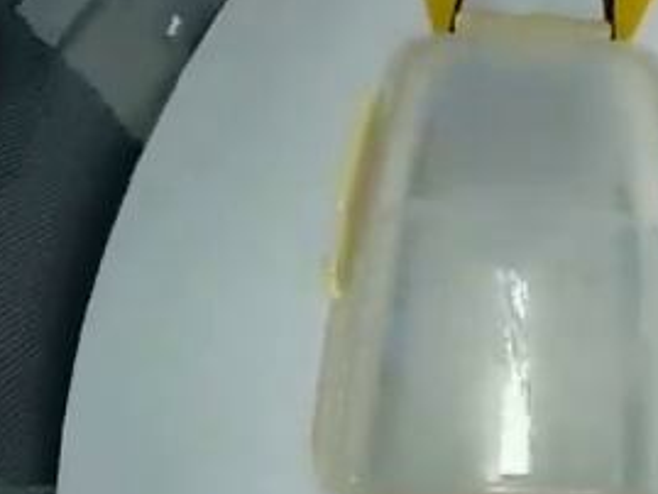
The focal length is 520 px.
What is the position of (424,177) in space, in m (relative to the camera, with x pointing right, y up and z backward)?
(0.038, 0.029, -0.210)

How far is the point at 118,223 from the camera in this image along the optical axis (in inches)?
12.07

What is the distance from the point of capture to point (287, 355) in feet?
0.757

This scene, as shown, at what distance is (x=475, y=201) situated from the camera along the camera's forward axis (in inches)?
7.73

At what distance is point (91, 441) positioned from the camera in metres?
0.244

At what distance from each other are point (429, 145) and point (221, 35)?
0.778ft

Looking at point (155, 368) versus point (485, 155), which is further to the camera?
point (155, 368)

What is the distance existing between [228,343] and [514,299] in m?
0.136

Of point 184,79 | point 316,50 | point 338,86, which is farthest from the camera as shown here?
point 184,79

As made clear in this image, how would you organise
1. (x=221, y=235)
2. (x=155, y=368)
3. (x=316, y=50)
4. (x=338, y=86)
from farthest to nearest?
(x=316, y=50) → (x=338, y=86) → (x=221, y=235) → (x=155, y=368)

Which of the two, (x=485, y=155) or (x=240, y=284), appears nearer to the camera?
(x=485, y=155)

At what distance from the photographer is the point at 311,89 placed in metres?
0.311

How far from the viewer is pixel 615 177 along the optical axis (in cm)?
18.4

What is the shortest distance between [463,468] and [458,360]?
0.037 metres

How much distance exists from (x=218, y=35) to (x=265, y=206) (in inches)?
7.14

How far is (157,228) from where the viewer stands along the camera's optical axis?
0.293 metres

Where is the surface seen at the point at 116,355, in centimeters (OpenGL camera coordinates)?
(-11.9, -5.3, -26.2)

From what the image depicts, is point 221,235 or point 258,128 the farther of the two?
point 258,128

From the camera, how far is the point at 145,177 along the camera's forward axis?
318 millimetres

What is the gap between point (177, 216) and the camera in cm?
29.2

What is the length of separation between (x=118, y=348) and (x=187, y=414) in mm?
61

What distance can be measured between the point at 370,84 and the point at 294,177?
0.074 meters

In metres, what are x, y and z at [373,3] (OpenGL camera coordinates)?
(0.020, 0.172, -0.343)
